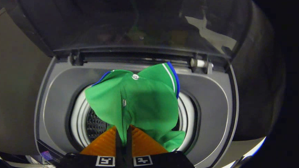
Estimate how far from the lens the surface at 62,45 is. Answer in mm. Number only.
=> 168
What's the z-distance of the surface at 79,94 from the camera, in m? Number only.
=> 0.233
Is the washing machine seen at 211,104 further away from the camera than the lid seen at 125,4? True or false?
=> true
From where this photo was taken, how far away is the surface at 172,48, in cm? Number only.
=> 18.5
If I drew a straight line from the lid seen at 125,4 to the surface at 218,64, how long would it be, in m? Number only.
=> 0.220
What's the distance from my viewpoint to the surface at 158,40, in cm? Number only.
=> 17.0
